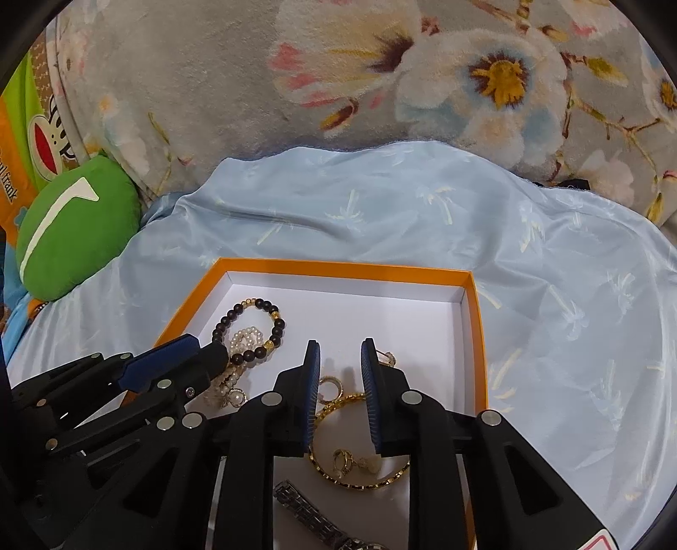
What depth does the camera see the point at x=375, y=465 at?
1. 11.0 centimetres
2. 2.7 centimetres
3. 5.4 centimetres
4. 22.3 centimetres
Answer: 1. 11.0 centimetres
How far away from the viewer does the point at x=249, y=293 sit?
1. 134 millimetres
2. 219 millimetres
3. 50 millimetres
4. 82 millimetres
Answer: 2. 219 millimetres
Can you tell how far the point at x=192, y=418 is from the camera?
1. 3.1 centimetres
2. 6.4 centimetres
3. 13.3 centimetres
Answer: 2. 6.4 centimetres
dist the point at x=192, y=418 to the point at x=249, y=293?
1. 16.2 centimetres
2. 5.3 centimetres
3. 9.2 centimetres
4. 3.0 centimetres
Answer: 1. 16.2 centimetres
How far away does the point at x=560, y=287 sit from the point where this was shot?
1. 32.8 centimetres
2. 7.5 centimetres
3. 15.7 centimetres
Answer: 3. 15.7 centimetres
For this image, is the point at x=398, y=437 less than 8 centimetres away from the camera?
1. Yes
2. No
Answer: 1. Yes
